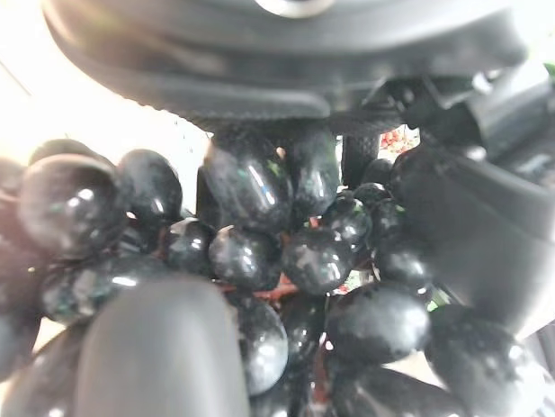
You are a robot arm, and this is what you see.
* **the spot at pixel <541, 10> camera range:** 0.040 metres
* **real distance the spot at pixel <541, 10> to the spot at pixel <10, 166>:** 0.113 metres
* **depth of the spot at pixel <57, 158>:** 0.066 metres
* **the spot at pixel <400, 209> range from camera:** 0.084 metres
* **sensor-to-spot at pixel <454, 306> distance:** 0.069 metres
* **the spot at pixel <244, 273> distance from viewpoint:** 0.073 metres
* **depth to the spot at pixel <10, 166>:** 0.072 metres
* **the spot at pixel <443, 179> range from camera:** 0.063 metres
